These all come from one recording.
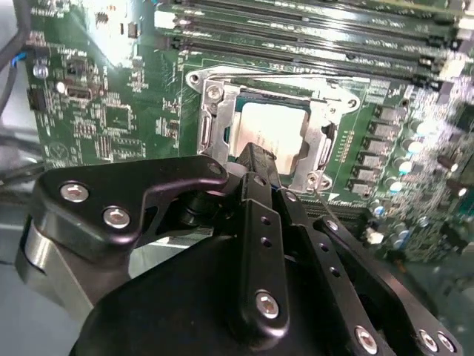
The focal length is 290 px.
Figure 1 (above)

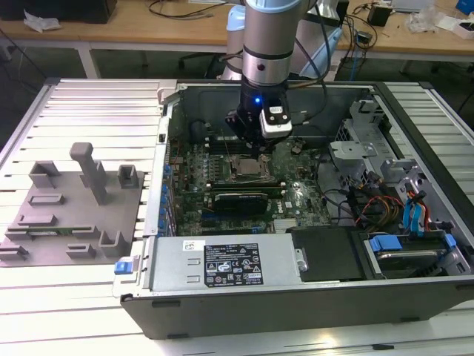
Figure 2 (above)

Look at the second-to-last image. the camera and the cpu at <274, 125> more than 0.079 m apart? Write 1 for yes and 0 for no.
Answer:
1
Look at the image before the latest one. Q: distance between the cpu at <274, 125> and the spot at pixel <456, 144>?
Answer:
~0.123 m
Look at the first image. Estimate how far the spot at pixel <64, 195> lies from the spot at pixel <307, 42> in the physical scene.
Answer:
~0.144 m
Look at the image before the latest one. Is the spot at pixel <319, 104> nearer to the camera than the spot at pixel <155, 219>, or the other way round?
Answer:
The spot at pixel <155, 219>
